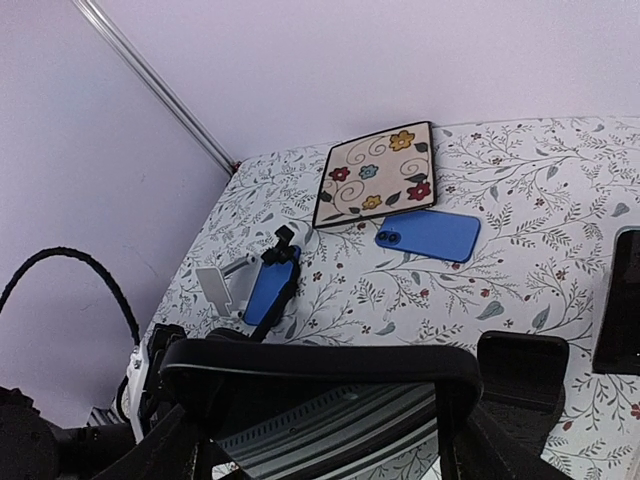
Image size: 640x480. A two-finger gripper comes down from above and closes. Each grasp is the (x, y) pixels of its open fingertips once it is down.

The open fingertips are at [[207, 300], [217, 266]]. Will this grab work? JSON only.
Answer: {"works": true}

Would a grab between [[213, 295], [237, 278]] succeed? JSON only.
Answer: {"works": false, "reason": "slips"}

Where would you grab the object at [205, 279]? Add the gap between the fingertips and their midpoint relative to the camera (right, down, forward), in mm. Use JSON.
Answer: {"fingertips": [[208, 313], [229, 265]], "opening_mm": 87, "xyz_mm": [-162, 80, 522]}

